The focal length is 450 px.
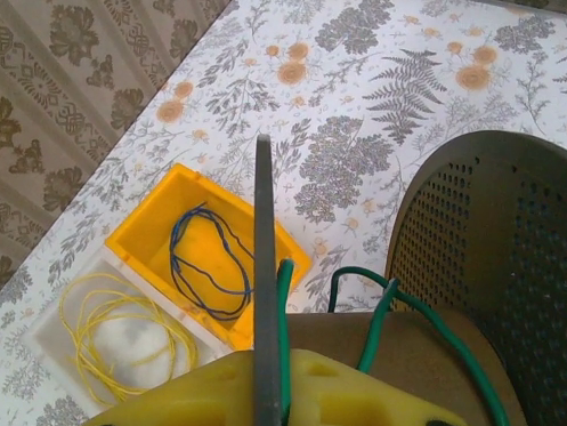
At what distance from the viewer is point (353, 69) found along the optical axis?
61.3 centimetres

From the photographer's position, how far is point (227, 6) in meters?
0.71

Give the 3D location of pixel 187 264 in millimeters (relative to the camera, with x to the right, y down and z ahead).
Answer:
(-108, 57, 494)

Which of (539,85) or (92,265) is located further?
(539,85)

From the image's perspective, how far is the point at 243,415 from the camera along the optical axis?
67 mm

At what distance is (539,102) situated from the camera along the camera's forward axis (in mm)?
546

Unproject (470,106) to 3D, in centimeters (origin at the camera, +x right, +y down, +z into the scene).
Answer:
(23.1, -13.1, 55.7)

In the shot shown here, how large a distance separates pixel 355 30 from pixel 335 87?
10.9 cm

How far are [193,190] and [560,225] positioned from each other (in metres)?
0.43

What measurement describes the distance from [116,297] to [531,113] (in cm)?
52.9

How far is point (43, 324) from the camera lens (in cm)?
42.9

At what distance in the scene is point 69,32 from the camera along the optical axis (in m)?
0.49

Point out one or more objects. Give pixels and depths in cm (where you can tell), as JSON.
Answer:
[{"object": "dark cable coil", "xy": [203, 262]}, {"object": "green cable", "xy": [374, 330]}, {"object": "yellow cable coil", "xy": [121, 330]}, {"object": "floral tabletop", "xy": [351, 85], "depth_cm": 60.1}, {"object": "yellow bin", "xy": [138, 235], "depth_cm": 48.1}, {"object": "black spool", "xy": [511, 267], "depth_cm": 11.8}]

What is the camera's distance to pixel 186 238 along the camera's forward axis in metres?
0.53

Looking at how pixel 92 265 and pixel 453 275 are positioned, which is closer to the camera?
pixel 453 275

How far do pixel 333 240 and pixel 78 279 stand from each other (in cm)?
27.5

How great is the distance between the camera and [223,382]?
79 mm

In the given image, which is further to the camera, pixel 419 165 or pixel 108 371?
pixel 419 165
